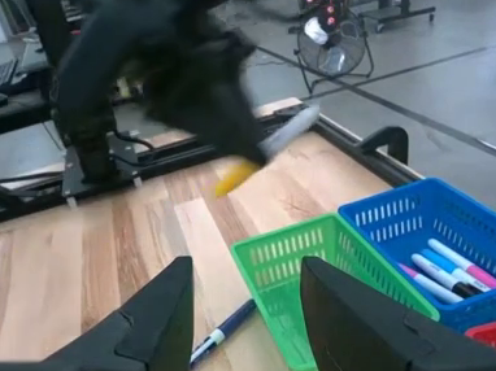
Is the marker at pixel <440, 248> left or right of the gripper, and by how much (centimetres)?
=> right 21.6
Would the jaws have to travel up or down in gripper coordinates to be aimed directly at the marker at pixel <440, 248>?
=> down
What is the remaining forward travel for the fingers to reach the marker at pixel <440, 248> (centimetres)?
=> 26.7
